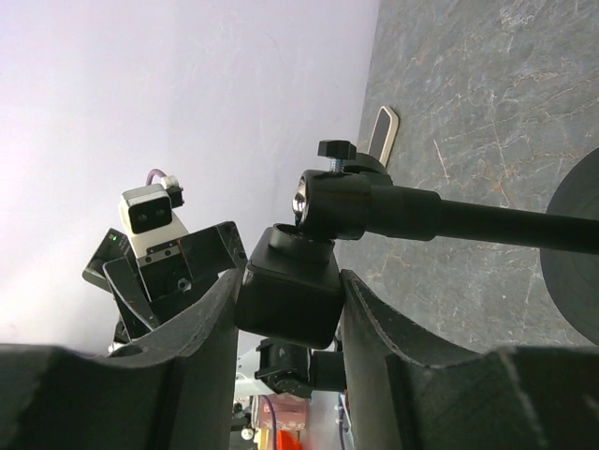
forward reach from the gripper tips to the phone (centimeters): 38
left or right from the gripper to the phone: right
